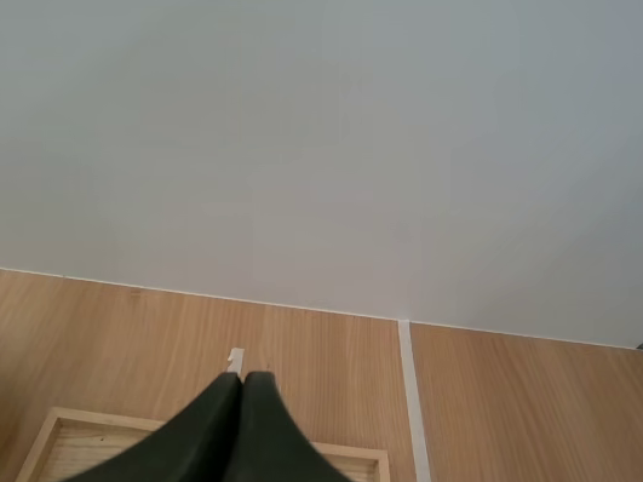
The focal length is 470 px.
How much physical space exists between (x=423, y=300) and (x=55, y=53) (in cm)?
36.7

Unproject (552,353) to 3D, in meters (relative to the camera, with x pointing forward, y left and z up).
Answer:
(0.488, -0.238, -0.116)

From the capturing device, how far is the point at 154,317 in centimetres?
44.0

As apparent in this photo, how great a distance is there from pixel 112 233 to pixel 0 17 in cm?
18.4

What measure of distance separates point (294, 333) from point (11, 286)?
0.921ft

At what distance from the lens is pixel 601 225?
0.39 m

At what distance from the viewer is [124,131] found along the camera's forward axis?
341mm

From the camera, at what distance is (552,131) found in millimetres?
333

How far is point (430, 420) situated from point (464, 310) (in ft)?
0.39

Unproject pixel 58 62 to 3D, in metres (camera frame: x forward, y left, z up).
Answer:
(0.305, 0.174, 0.118)

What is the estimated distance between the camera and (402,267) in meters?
0.43

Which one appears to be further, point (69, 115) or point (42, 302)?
point (42, 302)

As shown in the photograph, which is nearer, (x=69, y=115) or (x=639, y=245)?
(x=69, y=115)

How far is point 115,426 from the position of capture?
0.34 metres

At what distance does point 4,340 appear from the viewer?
395 millimetres

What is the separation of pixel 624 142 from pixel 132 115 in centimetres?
34.6

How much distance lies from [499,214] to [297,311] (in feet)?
0.69

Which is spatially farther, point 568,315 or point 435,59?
point 568,315

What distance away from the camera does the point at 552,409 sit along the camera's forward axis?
436 mm

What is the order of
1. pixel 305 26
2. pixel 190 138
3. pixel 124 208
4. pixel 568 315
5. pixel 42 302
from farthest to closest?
1. pixel 568 315
2. pixel 42 302
3. pixel 124 208
4. pixel 190 138
5. pixel 305 26

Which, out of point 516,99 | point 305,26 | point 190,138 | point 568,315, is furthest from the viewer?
point 568,315

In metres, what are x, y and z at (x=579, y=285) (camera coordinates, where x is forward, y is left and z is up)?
(0.443, -0.239, -0.042)

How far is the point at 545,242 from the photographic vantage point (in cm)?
40.6
